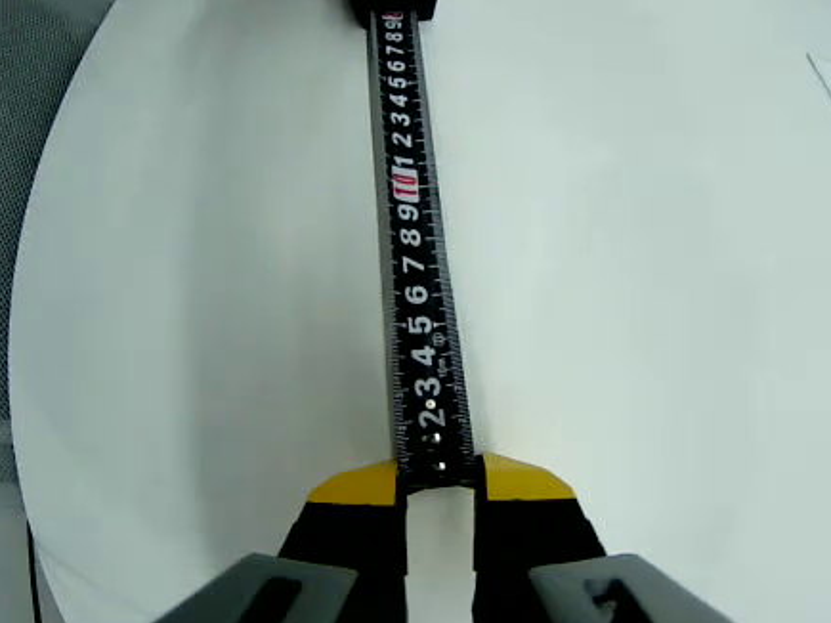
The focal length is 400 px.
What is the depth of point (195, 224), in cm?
14.8
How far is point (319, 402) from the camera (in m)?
0.130
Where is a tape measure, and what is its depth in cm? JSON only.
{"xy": [432, 434], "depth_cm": 11.5}
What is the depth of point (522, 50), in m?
0.167
